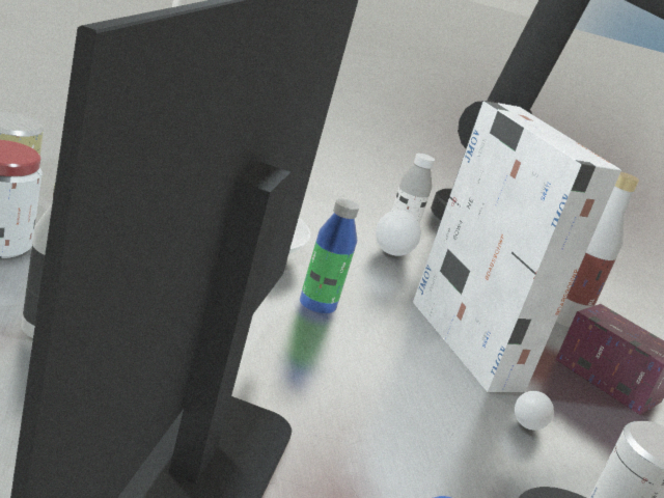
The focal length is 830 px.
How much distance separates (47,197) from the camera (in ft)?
3.729

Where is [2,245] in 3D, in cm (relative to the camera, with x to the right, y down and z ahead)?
(-37.6, -0.4, 94.7)

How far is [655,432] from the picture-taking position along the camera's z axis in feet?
2.552

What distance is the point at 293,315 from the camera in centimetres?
102.3

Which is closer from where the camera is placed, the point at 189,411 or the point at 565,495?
the point at 189,411

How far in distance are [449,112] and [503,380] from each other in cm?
141.7

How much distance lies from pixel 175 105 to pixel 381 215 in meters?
1.012

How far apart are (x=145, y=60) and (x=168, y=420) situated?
353 mm

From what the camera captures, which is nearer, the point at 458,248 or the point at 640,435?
the point at 640,435

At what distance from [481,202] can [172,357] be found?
0.538 meters

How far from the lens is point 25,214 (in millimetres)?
949

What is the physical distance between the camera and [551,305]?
3.117 ft

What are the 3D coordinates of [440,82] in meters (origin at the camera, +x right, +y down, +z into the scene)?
(0.345, -0.531, 2.648)

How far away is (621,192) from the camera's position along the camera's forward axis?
114.3 cm

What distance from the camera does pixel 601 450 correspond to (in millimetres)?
933

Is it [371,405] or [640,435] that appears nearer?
[640,435]

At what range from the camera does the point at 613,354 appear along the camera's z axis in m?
1.046
